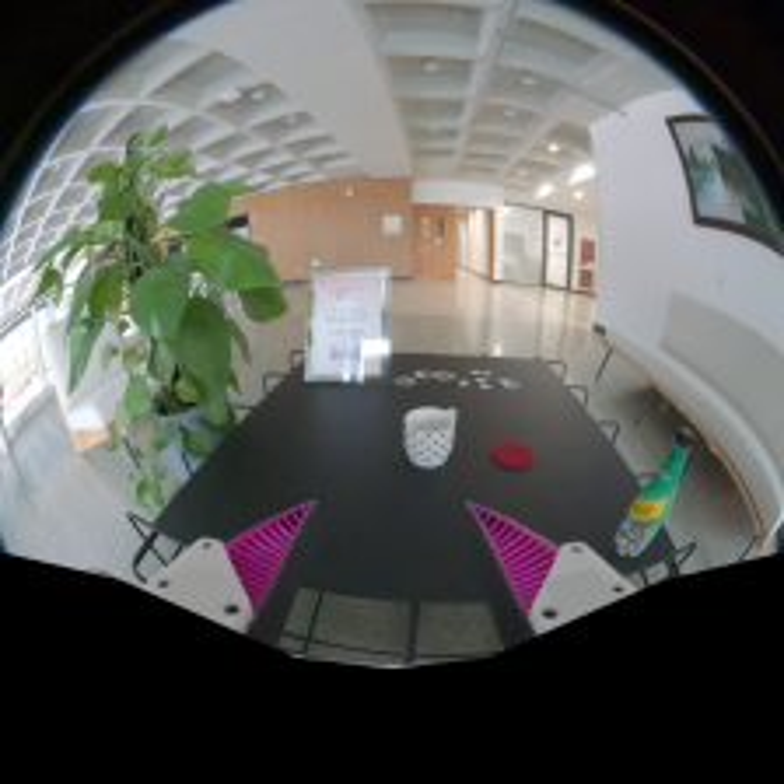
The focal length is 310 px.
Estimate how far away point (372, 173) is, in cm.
552.9
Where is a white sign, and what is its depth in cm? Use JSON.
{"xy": [348, 330], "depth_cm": 86.6}
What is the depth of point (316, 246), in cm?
661.0
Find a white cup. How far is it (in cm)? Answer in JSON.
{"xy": [428, 435], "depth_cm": 50.3}
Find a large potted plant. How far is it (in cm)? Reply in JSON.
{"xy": [173, 278], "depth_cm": 44.4}
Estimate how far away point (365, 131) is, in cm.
333.3
